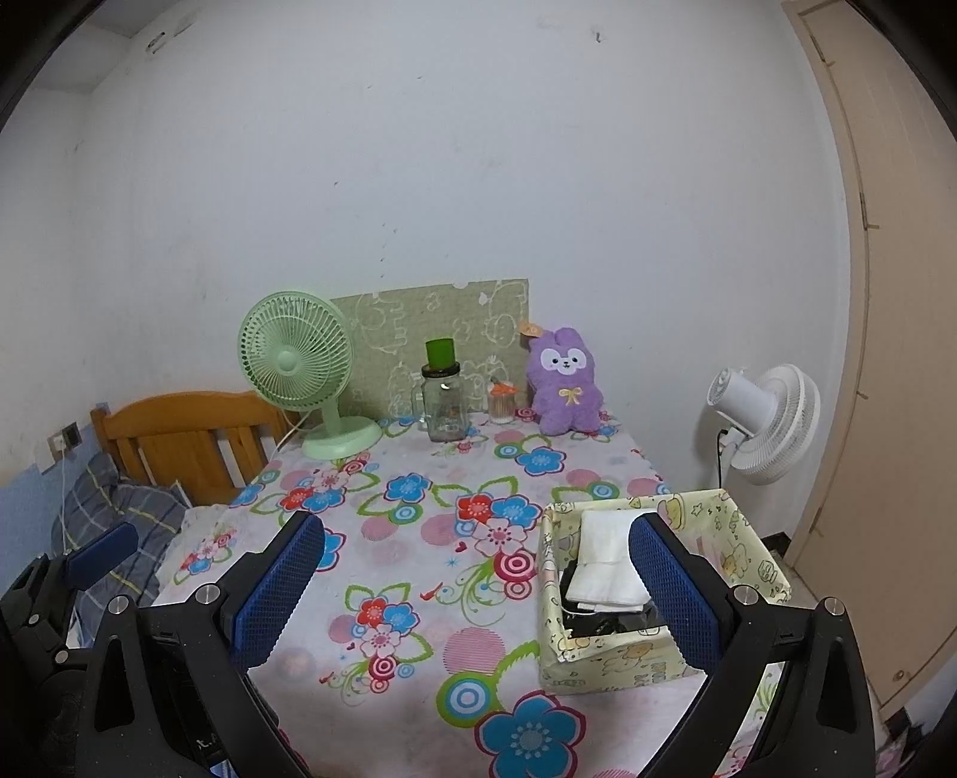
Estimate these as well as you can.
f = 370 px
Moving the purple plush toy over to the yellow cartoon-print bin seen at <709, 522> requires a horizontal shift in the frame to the right.
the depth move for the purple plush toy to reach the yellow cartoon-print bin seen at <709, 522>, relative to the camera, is closer
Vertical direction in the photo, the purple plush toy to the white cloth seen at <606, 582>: down.
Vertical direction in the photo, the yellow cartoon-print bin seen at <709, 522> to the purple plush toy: up.
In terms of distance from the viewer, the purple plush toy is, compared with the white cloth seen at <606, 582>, farther.
